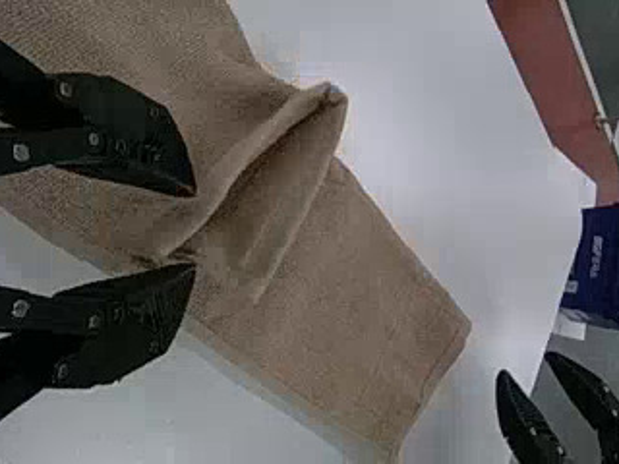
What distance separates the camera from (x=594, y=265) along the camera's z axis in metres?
1.79

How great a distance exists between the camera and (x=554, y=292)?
1.970 feet

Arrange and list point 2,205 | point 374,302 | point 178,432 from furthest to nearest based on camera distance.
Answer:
point 374,302
point 178,432
point 2,205

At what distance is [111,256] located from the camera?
9.79 inches

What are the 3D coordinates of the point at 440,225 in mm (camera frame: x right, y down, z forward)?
(142, -7, 448)

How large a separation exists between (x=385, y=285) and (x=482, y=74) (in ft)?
0.97

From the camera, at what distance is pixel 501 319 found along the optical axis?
1.710 feet

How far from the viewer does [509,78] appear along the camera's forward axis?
51.5 centimetres

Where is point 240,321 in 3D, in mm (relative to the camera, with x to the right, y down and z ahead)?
(-47, 62, 294)

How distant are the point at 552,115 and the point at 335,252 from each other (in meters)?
2.71

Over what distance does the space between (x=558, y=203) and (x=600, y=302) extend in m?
1.47

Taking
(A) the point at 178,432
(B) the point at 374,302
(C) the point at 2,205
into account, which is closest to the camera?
(C) the point at 2,205

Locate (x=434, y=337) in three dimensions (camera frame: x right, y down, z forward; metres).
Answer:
(0.124, 0.105, 0.408)

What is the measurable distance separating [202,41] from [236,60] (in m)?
0.03

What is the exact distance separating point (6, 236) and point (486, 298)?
472mm

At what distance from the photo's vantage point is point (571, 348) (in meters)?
2.78

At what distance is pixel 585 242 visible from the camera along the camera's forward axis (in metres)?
1.86

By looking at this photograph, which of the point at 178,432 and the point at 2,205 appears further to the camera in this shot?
the point at 178,432

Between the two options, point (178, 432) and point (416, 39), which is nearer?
point (178, 432)

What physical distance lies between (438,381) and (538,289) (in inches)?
10.60

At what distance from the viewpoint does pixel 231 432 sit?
292mm

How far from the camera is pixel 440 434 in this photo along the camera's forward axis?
1.463ft
